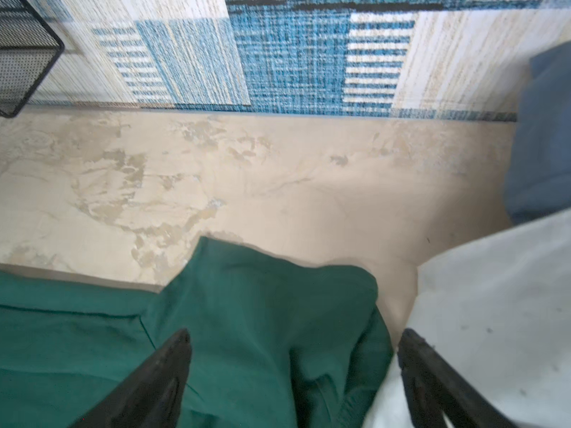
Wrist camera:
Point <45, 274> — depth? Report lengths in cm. 28.1cm.
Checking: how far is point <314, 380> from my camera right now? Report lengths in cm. 19.0cm.
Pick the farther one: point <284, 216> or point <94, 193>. Point <94, 193>.
